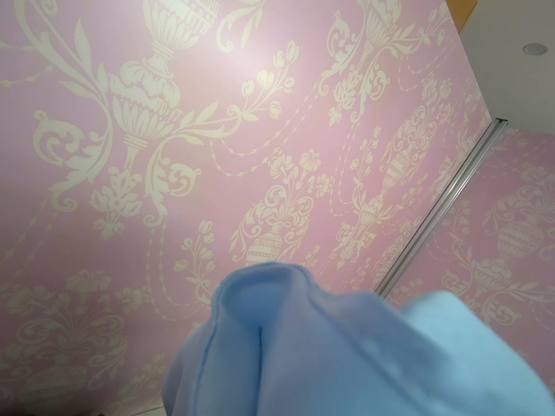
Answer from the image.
Question: Point to the wallpaper.
Answer: (x=111, y=144)

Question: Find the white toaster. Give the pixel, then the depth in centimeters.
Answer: Not visible

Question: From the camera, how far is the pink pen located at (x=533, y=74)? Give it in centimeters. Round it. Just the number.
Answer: Can't see any pink pen

